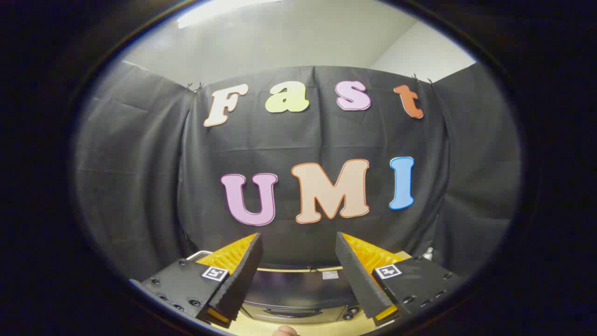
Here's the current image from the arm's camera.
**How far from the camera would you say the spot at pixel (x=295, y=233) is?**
656 millimetres.

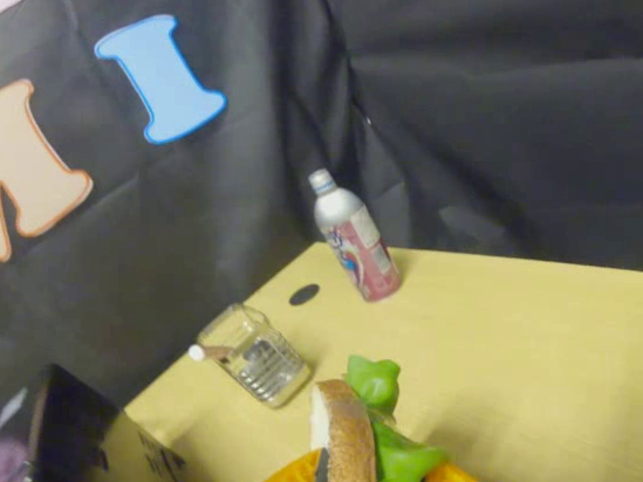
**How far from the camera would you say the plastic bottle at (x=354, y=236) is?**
449 millimetres.

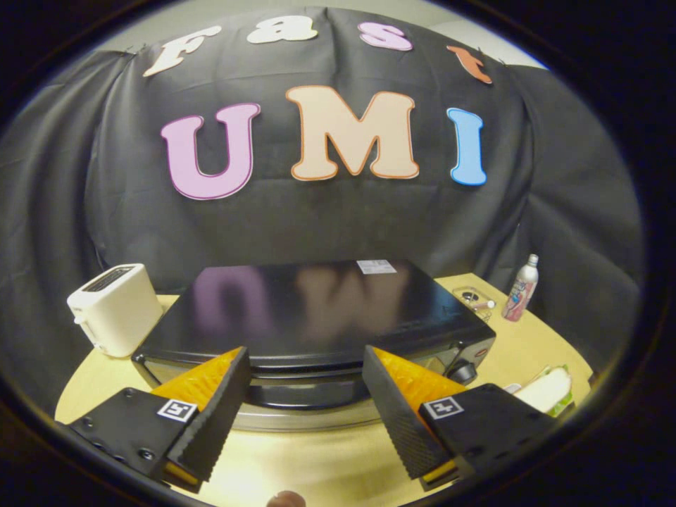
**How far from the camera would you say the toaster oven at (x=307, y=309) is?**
202 millimetres.

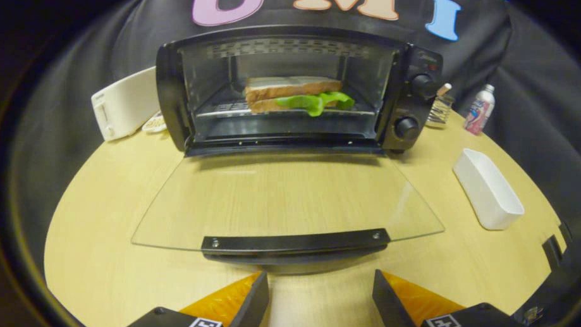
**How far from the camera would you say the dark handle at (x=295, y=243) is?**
120 millimetres.

